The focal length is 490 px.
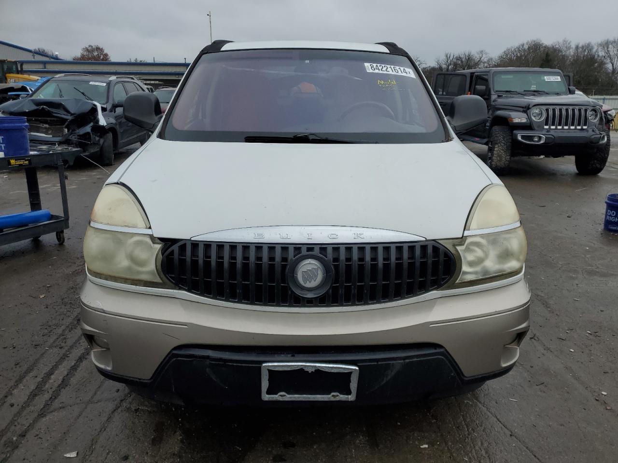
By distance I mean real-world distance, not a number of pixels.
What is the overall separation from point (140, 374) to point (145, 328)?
0.67 feet

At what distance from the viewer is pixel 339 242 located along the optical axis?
175cm

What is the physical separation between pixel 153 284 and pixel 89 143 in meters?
8.06

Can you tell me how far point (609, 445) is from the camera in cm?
217

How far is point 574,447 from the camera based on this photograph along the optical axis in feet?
7.06

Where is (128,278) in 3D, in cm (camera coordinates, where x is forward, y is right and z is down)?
(185, -68, 17)

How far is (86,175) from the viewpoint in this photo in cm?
888

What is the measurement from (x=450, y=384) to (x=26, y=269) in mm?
3841

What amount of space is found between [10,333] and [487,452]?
9.36 ft

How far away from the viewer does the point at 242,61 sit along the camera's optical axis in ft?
10.2

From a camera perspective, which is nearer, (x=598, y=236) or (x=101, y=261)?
(x=101, y=261)

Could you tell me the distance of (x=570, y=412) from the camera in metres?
2.40

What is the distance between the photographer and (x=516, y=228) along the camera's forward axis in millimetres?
2016

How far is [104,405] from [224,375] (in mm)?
993

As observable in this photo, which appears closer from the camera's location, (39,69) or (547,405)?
(547,405)

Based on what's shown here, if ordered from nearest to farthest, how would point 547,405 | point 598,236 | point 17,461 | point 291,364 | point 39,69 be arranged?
point 291,364, point 17,461, point 547,405, point 598,236, point 39,69

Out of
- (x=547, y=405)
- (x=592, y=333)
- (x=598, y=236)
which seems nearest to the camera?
(x=547, y=405)

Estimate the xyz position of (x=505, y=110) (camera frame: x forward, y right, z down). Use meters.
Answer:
(8.95, 3.57, -2.21)

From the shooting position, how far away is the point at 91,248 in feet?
6.32

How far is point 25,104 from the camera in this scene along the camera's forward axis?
8.97 meters

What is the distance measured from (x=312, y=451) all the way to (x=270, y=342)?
66 cm

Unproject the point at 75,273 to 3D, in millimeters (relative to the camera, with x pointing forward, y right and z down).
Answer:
(4156, -1972, 357)

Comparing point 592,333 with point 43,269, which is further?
point 43,269
